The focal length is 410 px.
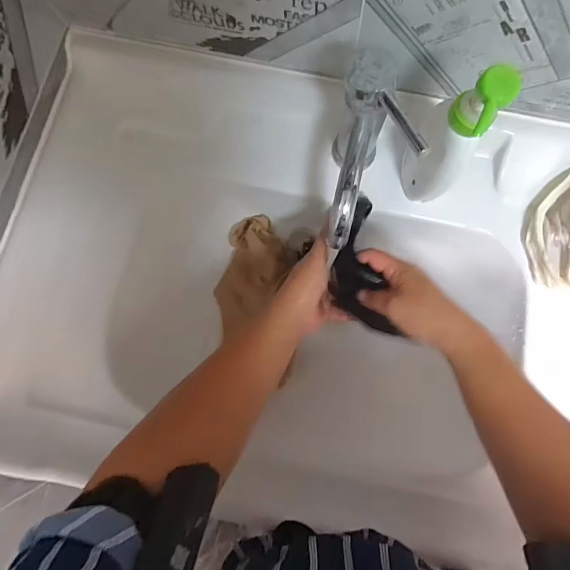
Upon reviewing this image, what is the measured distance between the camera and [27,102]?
441 millimetres

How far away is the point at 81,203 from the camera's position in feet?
1.607

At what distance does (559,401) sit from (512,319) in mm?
99

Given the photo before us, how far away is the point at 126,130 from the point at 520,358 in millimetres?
538

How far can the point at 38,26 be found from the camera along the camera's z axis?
0.423 m

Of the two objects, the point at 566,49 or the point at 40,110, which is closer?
the point at 566,49

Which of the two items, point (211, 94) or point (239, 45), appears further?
point (211, 94)

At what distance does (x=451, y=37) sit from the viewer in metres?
0.334

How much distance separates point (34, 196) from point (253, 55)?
11.76 inches

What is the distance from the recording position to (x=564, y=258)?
434 mm

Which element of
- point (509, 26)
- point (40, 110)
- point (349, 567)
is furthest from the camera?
point (40, 110)

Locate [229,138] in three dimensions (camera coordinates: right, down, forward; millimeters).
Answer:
(-71, -195, 515)

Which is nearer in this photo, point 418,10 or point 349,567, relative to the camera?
point 418,10

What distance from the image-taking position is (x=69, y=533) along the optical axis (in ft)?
0.906

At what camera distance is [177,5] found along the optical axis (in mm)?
382

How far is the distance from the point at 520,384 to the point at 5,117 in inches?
21.63

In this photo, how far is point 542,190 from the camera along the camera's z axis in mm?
452

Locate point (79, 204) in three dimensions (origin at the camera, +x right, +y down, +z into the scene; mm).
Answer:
(-239, -99, 489)

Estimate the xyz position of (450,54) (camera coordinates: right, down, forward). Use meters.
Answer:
(0.161, -0.225, 0.355)

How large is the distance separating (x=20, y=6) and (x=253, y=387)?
0.443 m

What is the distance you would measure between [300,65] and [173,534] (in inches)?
17.10

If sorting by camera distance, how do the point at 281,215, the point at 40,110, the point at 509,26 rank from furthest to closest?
1. the point at 281,215
2. the point at 40,110
3. the point at 509,26

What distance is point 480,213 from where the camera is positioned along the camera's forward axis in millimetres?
493
